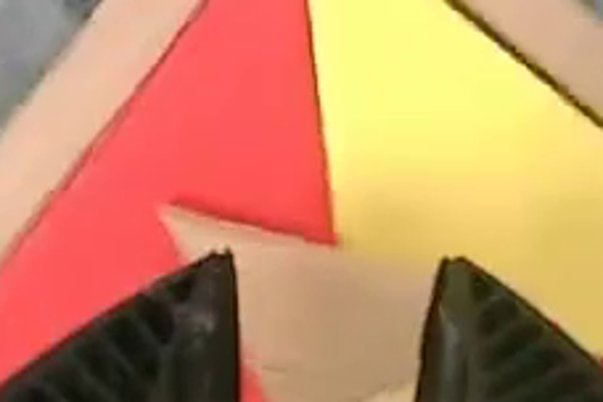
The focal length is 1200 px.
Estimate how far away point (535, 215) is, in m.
0.167
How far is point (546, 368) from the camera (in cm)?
11.1
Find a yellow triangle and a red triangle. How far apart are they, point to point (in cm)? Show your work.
Yellow triangle: pixel (458, 157), depth ~ 16.4 cm
Red triangle: pixel (218, 133), depth ~ 15.9 cm
Difference in the image plane ~ 3.3 cm
Depth difference = 16.4 - 15.9 = 0.5 cm
Straight-line distance = sqrt(difference in the image plane**2 + depth difference**2) = sqrt(3.3**2 + 0.5**2) = 3.3 cm
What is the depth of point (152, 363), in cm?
11.1
